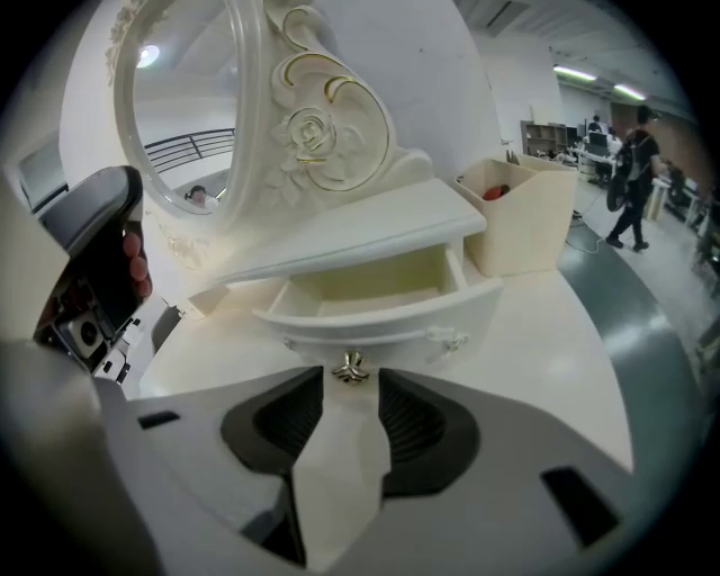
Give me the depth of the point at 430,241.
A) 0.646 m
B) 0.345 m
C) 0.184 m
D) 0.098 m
D
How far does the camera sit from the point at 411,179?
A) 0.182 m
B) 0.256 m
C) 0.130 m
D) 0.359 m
A
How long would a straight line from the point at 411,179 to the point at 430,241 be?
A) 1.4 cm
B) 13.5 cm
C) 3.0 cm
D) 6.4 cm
B
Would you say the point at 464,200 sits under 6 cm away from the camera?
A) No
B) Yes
A
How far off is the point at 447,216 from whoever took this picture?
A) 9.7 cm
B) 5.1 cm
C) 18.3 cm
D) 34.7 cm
A
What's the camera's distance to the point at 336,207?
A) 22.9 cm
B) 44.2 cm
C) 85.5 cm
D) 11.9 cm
A
